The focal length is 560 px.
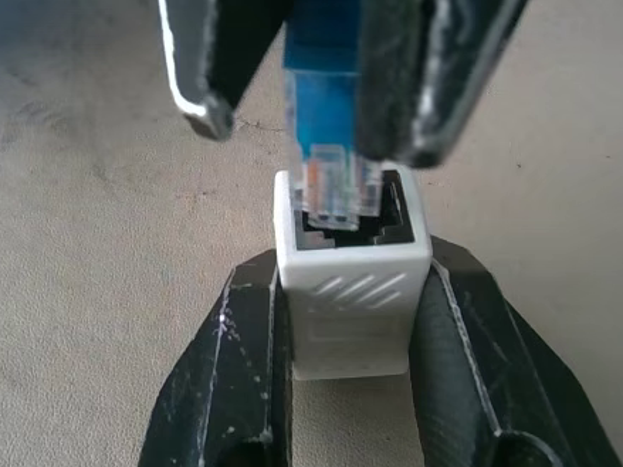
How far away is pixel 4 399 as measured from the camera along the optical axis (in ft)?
0.307

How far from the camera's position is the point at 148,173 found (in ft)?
0.401

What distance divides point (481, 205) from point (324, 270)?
5.1 centimetres

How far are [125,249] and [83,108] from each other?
44 mm

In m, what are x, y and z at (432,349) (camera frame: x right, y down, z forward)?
(0.017, 0.017, 0.081)

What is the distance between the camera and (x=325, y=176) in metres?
0.071

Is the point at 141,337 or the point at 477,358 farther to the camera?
the point at 141,337

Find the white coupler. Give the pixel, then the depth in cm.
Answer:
[349,304], 8.6 cm

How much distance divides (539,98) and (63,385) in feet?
0.402

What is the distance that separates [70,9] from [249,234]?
9.4cm

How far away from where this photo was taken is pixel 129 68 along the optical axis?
0.464ft

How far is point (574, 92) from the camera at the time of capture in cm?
13.9

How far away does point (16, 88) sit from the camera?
136 millimetres

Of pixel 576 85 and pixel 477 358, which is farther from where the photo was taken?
pixel 576 85

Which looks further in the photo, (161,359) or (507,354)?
(161,359)

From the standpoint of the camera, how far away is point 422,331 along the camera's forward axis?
0.086 meters

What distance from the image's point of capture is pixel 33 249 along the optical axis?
11.1 cm

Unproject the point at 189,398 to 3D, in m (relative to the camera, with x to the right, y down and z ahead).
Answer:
(-0.015, 0.020, 0.068)
